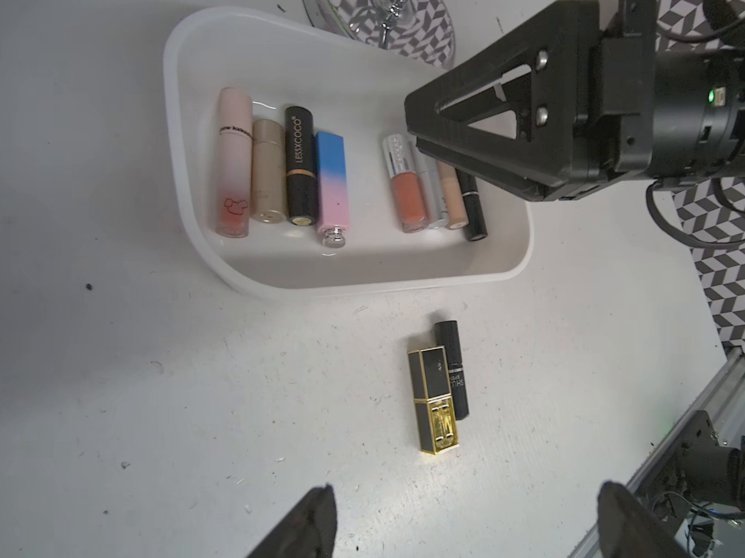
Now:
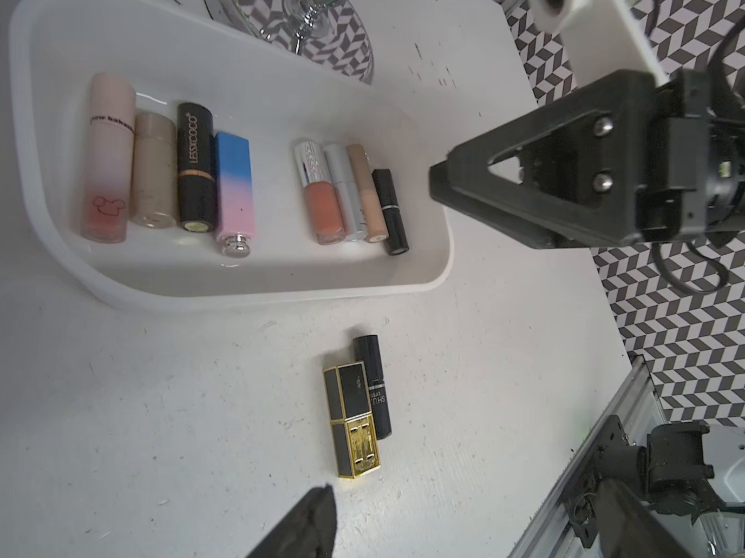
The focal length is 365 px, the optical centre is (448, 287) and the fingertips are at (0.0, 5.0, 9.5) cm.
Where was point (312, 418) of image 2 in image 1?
[398, 396]
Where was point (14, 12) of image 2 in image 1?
[167, 43]
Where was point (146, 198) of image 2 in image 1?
[262, 197]
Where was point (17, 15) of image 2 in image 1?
[168, 45]
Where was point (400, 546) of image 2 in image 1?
[475, 520]
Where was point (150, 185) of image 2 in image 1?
[265, 186]
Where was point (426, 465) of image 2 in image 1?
[500, 447]
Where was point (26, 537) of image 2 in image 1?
[187, 476]
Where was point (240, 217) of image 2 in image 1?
[337, 211]
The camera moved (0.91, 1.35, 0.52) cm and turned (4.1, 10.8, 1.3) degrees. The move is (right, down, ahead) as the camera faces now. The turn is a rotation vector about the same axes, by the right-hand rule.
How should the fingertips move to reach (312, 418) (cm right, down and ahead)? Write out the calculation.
Same point in image 1: (398, 396)
Lens distortion: small
Corrected for the turn = (398, 396) rotated by (-4.1, -10.8, -1.3) degrees = (326, 433)
Disparity in y = 433 - 418 = 15 px
Pixels from centre = 433 - 287 = 146 px
Depth = (focal length · move down - pixels from centre · move ahead) / disparity = (365 · 1.35 - 146 · 0.52) / 15 = (492.75 - 75.92) / 15 = 416.83 / 15 = 27.8 cm
Right of the camera ≈ -10.5 cm
Down from the camera ≈ 9.5 cm
Offset = (right, down, depth) - fingertips = (-10.5, 9.5, 27.8) - (0.0, 5.0, 9.5) = (-10.5, 4.5, 18.3) cm
If I closed now, would that point be between the fingertips? no
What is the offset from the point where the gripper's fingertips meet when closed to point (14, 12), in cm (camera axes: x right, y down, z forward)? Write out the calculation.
Same point in image 1: (167, 43)
Lens distortion: small, but non-square pixels can throw off triangulation
Estimated depth ≈ 16.3 cm
Right of the camera ≈ -19.4 cm
Down from the camera ≈ -11.5 cm
Offset = (right, down, depth) - fingertips = (-19.4, -11.5, 16.3) - (0.0, 5.0, 9.5) = (-19.4, -16.5, 6.8) cm
If I closed now, would that point be between the fingertips? no
